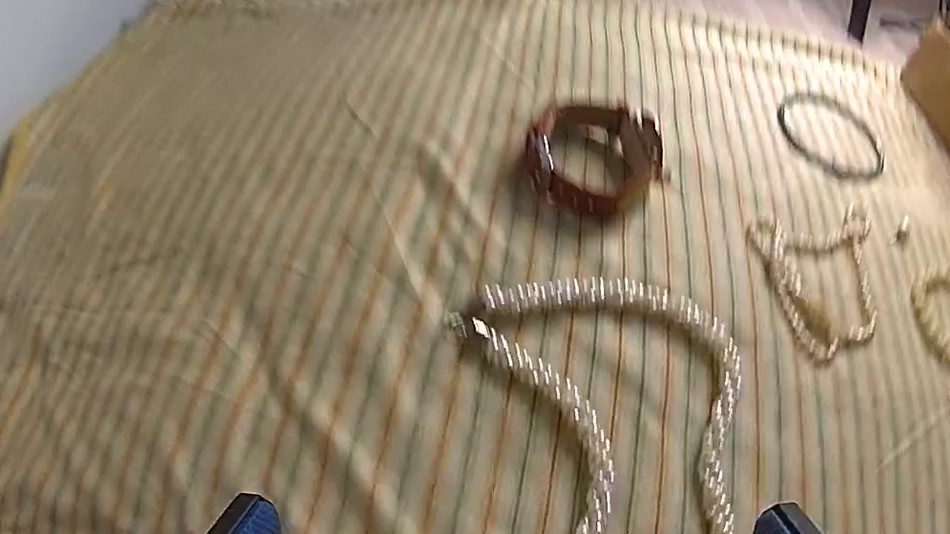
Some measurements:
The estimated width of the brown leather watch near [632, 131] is 0.06 m.
